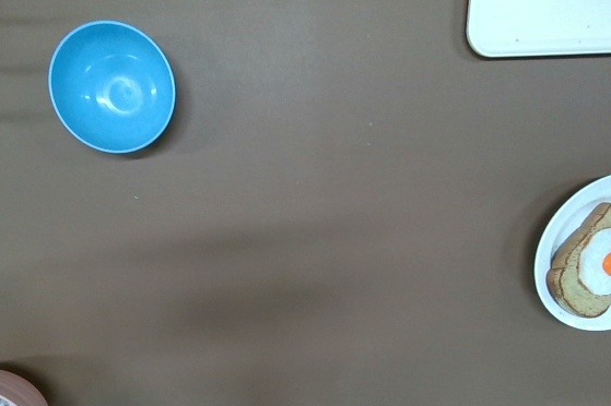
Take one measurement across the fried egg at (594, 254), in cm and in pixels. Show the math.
Real span ≈ 8.1 cm
Endpoints: (594, 234), (594, 293)
Span in the image = 293 − 234 = 59 px
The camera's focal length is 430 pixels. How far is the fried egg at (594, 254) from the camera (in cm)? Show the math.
Distance from the camera = focal length × real span / span in the image = 430 × 8.1 / 59 = 59.0 cm
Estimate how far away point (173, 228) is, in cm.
55.7
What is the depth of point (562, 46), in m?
0.52
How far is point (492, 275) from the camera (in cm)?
59.8
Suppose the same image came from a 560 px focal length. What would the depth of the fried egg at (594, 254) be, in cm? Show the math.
Distance from the camera = focal length × real span / span in the image = 560 × 8.1 / 59 = 76.9 cm
